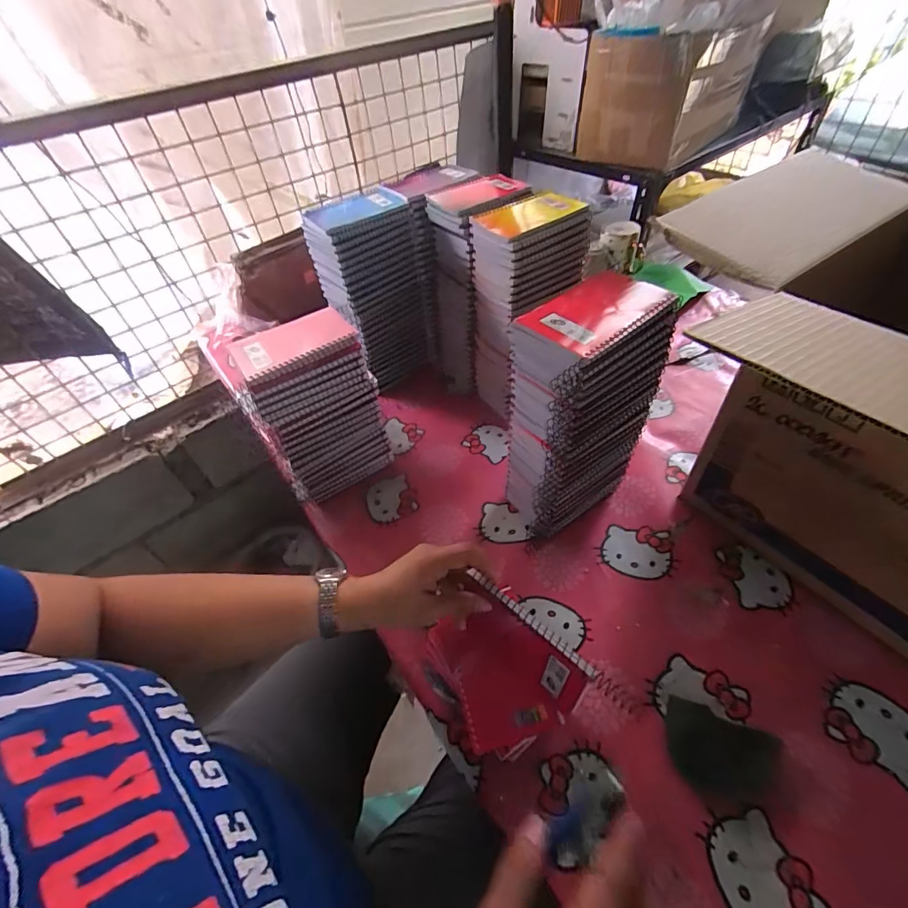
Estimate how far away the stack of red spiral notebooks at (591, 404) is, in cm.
49.1
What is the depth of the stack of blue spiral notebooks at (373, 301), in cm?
72.6
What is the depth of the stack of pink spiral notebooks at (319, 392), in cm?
57.7
